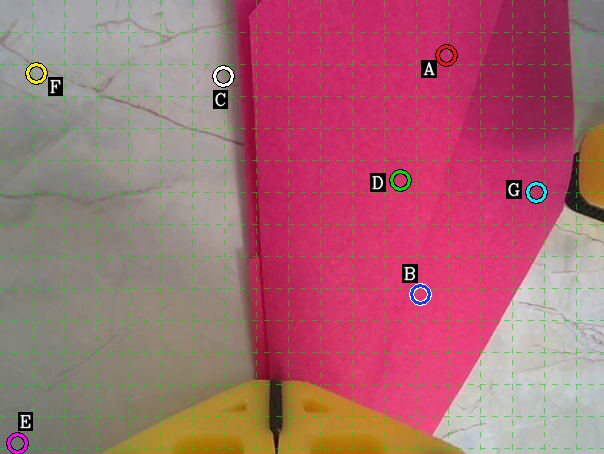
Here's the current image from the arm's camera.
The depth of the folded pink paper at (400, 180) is 10.0 cm.
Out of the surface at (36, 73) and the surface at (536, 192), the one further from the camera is the surface at (536, 192).
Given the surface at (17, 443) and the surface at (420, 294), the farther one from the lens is the surface at (420, 294).
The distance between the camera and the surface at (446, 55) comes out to 10.2 cm.
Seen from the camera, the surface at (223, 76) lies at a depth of 8.2 cm.
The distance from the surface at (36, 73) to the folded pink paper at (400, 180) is 7.0 cm.
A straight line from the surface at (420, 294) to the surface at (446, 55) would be 5.2 cm long.
